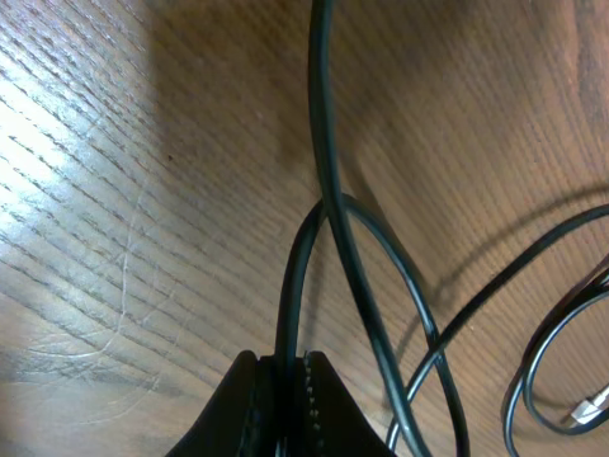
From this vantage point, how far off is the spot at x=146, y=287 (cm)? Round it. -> 13
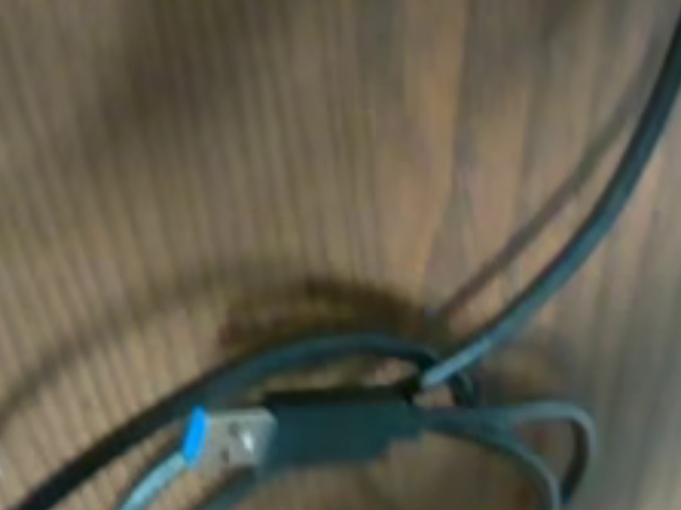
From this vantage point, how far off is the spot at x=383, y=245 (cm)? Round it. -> 19
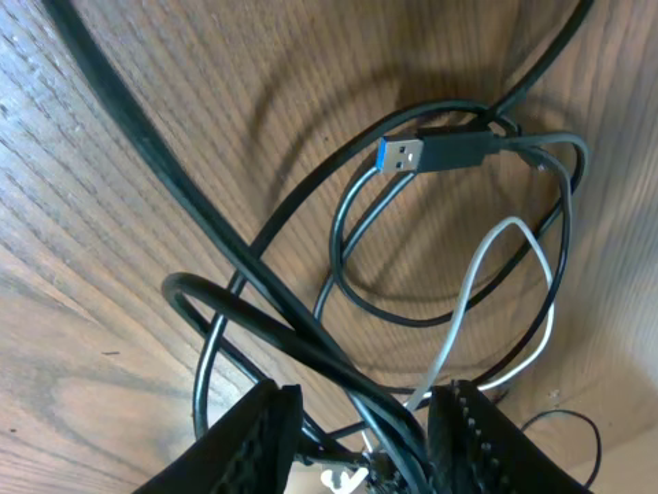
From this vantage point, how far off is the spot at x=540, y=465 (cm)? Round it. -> 6
